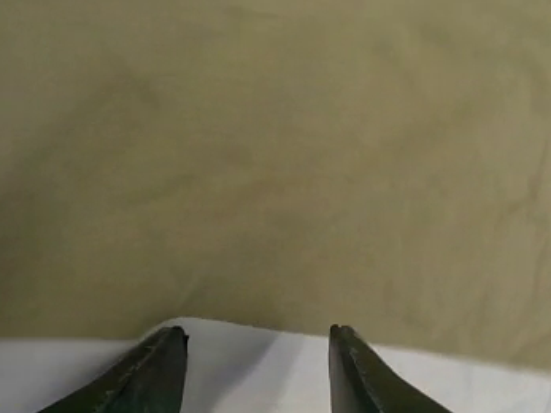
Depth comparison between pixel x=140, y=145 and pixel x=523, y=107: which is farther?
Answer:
pixel x=523, y=107
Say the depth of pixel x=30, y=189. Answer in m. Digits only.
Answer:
0.130
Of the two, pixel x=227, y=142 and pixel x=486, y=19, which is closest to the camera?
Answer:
pixel x=227, y=142
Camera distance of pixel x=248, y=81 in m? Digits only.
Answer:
0.154
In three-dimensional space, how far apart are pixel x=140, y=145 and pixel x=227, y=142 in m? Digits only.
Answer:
0.022
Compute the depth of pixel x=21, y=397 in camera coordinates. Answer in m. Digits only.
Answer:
0.135
